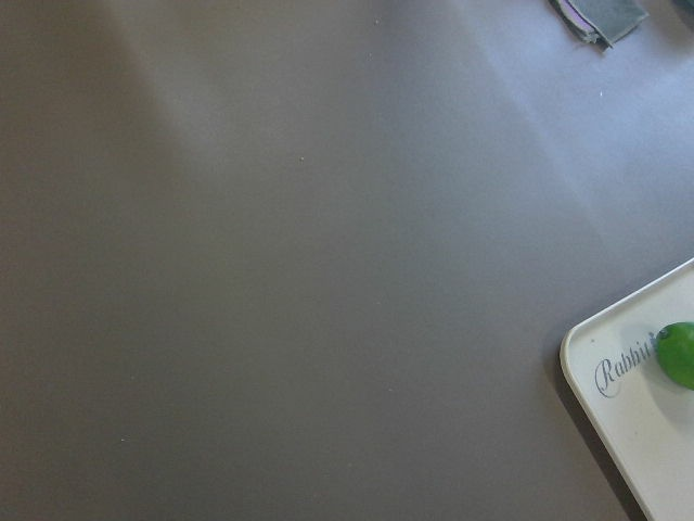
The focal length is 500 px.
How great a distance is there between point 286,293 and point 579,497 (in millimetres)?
253

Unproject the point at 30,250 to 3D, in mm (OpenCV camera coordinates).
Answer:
(-194, -8, 308)

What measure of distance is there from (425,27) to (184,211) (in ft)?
1.04

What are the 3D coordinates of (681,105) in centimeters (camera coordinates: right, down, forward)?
(39.4, -18.6, 59.2)

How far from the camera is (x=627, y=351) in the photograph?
16.48 inches

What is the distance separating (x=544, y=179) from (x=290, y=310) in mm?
280

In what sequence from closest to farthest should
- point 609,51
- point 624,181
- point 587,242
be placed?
1. point 587,242
2. point 624,181
3. point 609,51

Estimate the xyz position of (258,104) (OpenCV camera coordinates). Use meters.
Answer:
(-0.071, -0.127, 0.404)

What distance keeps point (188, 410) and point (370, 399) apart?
0.12 m

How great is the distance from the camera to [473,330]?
1.258 ft

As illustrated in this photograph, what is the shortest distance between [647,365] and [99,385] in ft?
1.36

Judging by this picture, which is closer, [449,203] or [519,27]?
[449,203]

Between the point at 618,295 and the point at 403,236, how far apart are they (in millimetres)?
206

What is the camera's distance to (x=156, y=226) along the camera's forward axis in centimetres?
33.8

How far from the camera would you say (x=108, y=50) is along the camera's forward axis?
1.250 feet

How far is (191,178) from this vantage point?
360 millimetres

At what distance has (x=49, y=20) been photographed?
0.38 meters

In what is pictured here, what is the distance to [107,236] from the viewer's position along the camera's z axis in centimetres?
32.6

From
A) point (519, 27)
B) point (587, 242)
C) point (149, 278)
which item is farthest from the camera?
point (519, 27)

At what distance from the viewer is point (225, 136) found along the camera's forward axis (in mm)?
383

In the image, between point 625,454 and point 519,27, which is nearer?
point 625,454

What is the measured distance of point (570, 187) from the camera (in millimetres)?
478

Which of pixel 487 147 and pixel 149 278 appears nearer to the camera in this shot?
pixel 149 278
